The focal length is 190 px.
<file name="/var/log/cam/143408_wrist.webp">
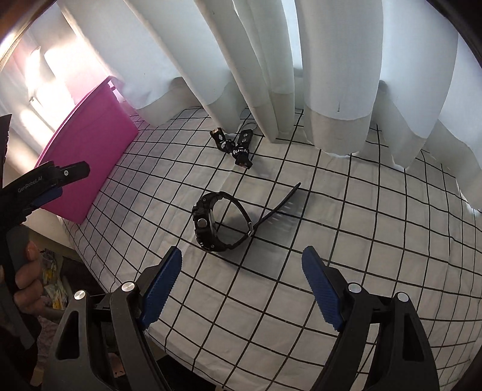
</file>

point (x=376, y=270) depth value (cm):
16
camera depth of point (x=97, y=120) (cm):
29
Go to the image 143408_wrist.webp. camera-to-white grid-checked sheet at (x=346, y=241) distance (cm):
19
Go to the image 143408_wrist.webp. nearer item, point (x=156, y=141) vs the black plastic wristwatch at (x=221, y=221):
black plastic wristwatch at (x=221, y=221)
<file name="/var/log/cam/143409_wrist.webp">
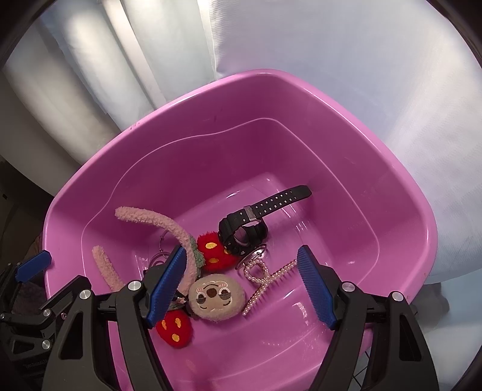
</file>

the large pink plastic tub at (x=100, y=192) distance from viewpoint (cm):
18
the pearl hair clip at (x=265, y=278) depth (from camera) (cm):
23
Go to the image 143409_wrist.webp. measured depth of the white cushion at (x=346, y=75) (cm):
14
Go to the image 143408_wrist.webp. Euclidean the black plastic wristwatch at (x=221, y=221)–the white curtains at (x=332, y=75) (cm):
22
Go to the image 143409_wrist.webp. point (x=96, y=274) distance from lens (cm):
18
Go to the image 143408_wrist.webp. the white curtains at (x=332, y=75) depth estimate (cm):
13
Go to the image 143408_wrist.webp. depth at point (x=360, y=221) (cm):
19
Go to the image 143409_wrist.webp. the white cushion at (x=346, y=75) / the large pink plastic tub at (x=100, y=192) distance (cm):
32
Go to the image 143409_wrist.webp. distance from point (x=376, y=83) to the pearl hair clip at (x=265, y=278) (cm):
26
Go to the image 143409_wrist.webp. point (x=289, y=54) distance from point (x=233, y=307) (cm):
30
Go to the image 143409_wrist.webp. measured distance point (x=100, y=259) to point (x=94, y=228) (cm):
5
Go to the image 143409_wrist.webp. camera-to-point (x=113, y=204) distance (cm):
20
